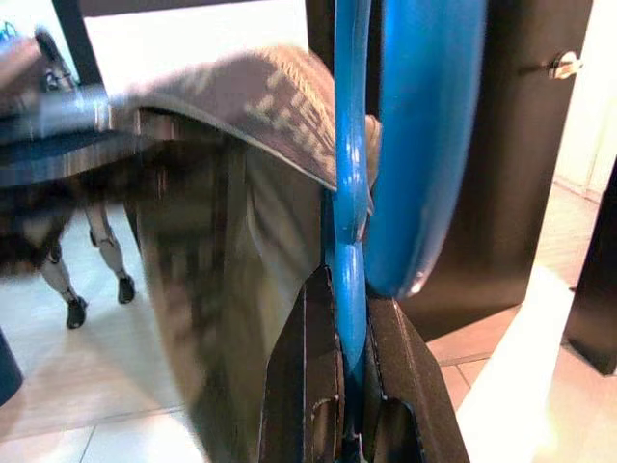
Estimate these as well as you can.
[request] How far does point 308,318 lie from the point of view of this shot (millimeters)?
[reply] Approximately 77 mm.
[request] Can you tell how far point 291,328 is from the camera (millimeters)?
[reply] Approximately 77 mm.
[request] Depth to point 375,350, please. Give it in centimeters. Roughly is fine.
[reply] Approximately 7 cm.
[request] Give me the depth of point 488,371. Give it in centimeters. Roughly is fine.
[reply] Approximately 108 cm.
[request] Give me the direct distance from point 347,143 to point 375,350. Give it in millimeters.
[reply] Approximately 42 mm.
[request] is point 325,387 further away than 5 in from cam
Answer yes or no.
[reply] No.
